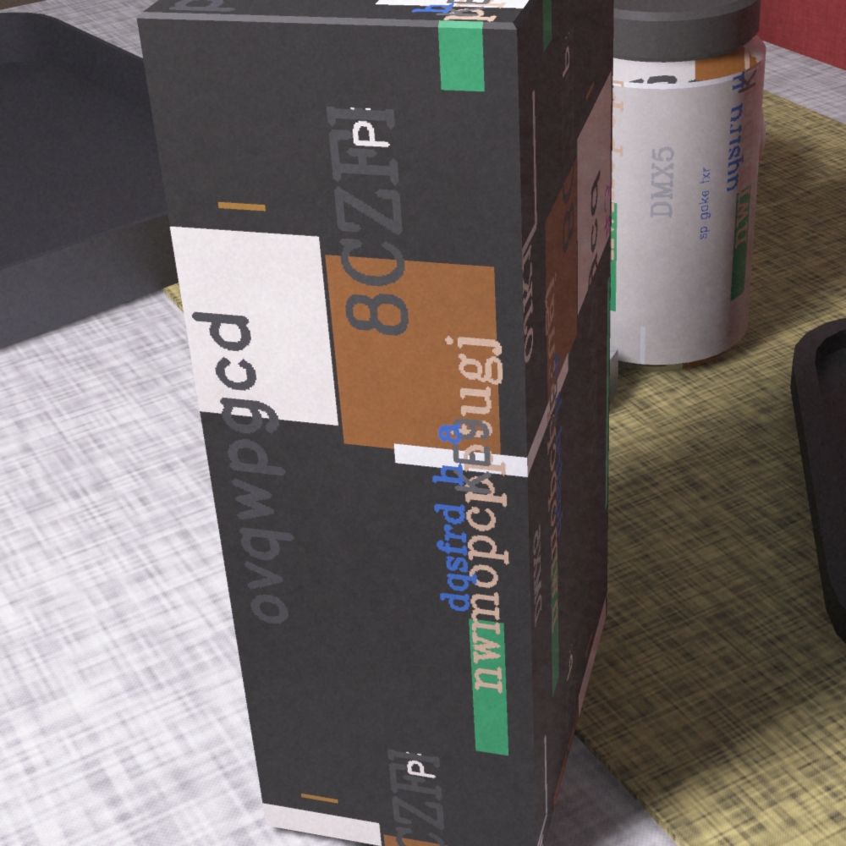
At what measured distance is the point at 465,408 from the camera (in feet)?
0.87

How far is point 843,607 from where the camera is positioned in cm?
37.9

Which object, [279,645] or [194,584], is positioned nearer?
[279,645]

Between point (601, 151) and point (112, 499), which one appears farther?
point (112, 499)

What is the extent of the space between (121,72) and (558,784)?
1.663 ft

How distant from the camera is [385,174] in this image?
0.801 feet

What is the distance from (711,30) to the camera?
439mm

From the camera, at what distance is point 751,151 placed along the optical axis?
0.47 meters

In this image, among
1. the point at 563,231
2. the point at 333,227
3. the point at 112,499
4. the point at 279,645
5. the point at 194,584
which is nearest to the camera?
the point at 333,227

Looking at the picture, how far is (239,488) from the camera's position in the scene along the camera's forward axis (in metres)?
0.29

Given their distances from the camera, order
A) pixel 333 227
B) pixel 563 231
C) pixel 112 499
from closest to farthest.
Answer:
1. pixel 333 227
2. pixel 563 231
3. pixel 112 499

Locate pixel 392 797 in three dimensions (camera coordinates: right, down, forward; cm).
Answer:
(-0.6, 8.1, 32.4)

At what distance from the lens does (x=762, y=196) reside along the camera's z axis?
24.26 inches

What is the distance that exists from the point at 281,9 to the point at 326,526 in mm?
99

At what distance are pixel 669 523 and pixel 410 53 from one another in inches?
8.97

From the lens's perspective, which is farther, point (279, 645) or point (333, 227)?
point (279, 645)

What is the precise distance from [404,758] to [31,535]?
0.18 metres

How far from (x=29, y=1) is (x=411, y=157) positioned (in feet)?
12.50

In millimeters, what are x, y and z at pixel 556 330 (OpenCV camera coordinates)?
(25, -17, 282)

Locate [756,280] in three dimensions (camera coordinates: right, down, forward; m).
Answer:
(0.123, -0.053, 0.554)

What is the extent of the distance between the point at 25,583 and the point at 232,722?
89 mm

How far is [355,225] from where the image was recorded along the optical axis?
0.823ft

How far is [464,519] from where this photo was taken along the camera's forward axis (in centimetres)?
27.8
